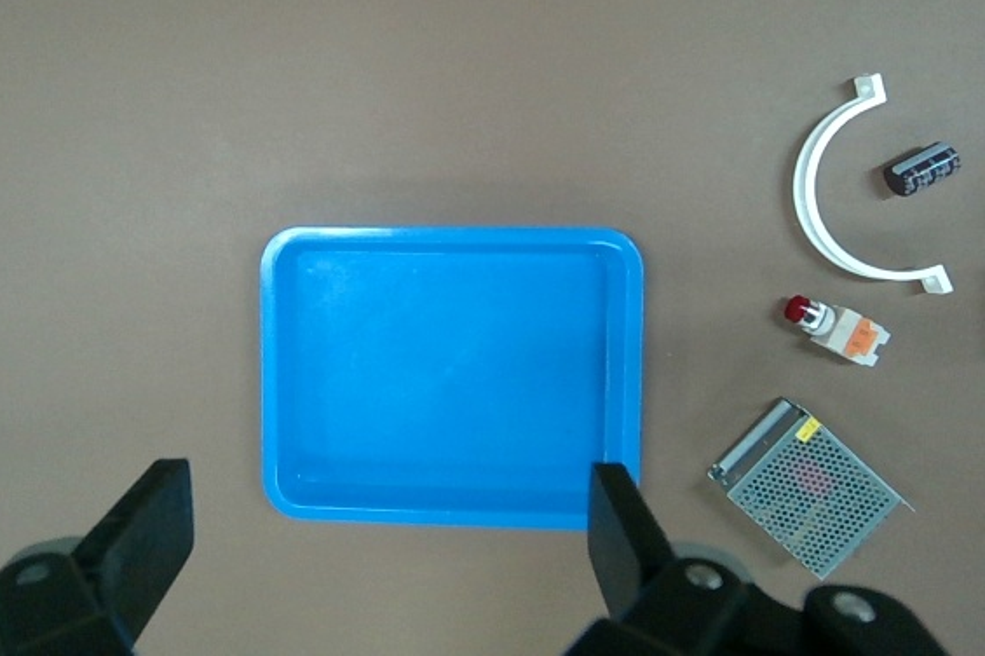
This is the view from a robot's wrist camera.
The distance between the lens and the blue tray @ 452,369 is 24 in.
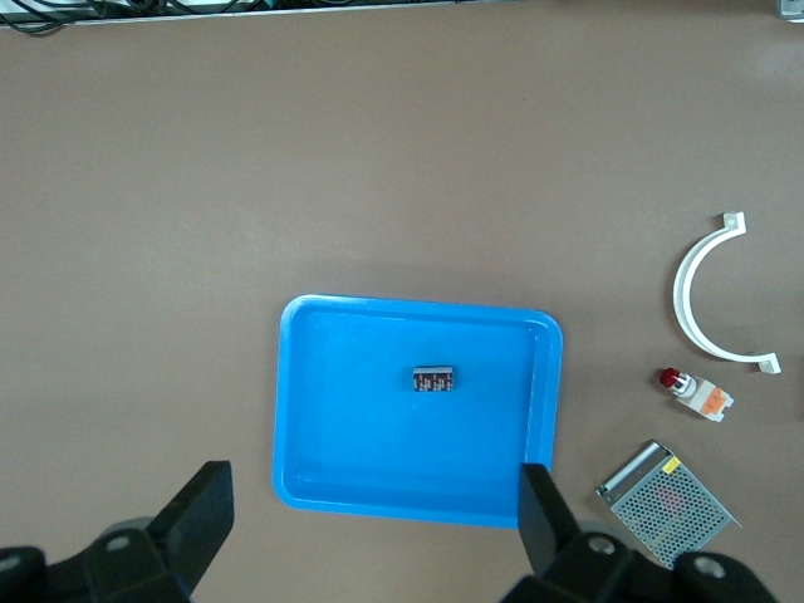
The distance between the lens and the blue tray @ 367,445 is 24 in.
